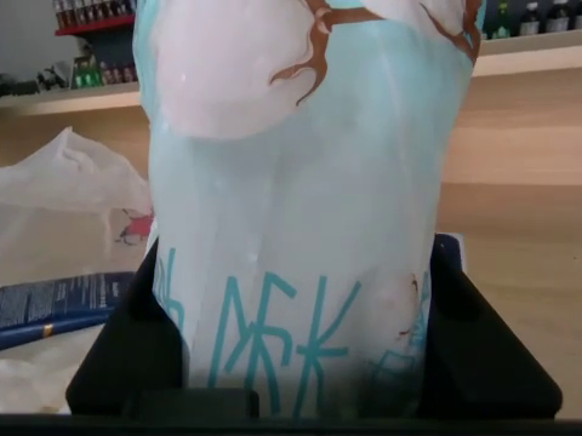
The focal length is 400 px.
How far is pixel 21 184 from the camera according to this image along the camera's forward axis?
0.400 meters

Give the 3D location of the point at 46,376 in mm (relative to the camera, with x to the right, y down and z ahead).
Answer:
(-175, 114, 272)

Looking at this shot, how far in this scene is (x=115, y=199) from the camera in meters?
0.487

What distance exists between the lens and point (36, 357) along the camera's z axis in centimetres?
29.4

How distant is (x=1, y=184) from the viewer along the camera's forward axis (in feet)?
1.249

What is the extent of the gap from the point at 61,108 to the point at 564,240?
0.702m

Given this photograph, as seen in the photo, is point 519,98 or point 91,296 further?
point 519,98

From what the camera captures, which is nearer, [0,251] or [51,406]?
[51,406]

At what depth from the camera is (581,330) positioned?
312mm

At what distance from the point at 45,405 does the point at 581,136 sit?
0.585 meters

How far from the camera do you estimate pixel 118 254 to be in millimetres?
477

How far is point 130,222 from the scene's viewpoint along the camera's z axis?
0.521 meters

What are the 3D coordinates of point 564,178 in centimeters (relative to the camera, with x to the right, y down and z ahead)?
(32.9, -4.8, 50.1)

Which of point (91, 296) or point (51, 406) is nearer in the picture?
point (51, 406)

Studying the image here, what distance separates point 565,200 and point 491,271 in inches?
6.71

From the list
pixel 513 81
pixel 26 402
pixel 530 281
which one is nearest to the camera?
pixel 26 402

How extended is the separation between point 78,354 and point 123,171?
0.243 m

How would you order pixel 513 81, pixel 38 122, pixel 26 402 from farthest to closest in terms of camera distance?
pixel 38 122 > pixel 513 81 > pixel 26 402

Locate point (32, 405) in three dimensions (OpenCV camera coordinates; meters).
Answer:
(-0.175, 0.127, 0.255)

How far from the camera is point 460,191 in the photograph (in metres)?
0.520

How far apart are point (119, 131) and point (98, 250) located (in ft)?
0.972

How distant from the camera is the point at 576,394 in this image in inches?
10.48

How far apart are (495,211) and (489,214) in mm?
10
